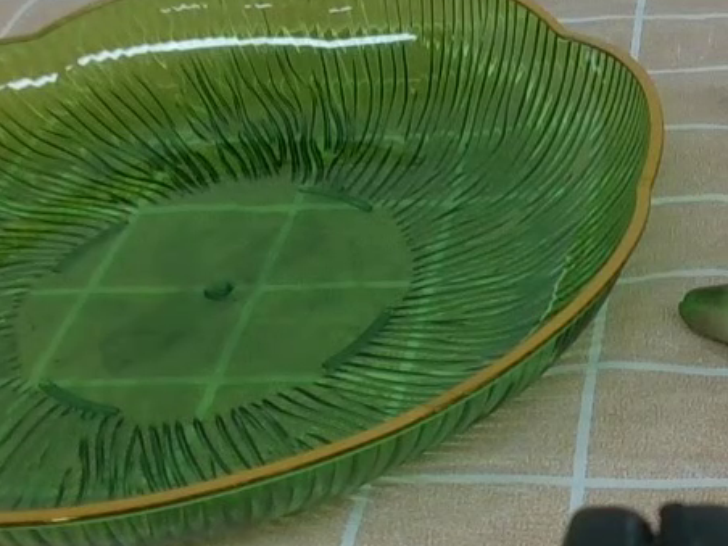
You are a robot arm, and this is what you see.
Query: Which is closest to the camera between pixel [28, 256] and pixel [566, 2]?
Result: It's pixel [28, 256].
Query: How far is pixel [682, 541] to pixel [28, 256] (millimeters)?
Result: Around 361 millimetres, point to point.
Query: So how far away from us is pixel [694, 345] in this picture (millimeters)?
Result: 363 millimetres, roughly.
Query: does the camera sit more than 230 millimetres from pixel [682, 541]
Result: no
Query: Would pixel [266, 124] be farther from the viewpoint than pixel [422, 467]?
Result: yes
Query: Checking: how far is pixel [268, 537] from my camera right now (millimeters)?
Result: Maybe 335 millimetres.
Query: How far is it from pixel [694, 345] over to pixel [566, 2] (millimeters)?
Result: Somewhere around 211 millimetres.
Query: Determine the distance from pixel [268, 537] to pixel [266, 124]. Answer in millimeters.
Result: Just about 172 millimetres.
